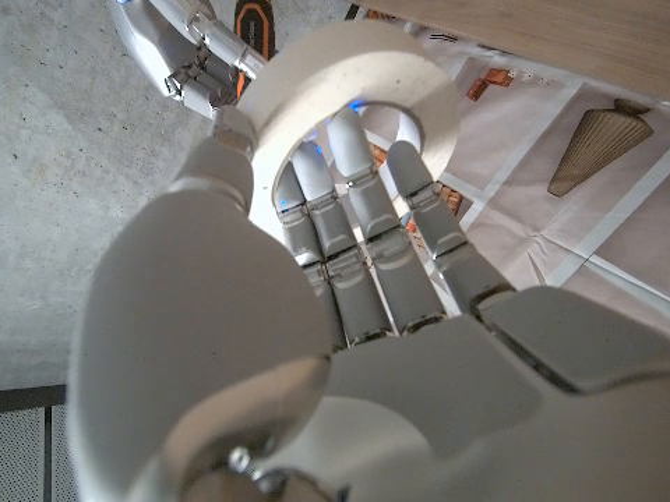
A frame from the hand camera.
(1) camera-to-point (2, 108) minus camera-to-point (634, 186) in inches? Leave out the unit.
Solution: 8.8
(2) How far does point (634, 186) sit from point (545, 278) in inches? Leave out the unit.
Solution: 5.5
(3) How distant is point (371, 187) from point (25, 335) in inches? Leave out the unit.
Solution: 53.4
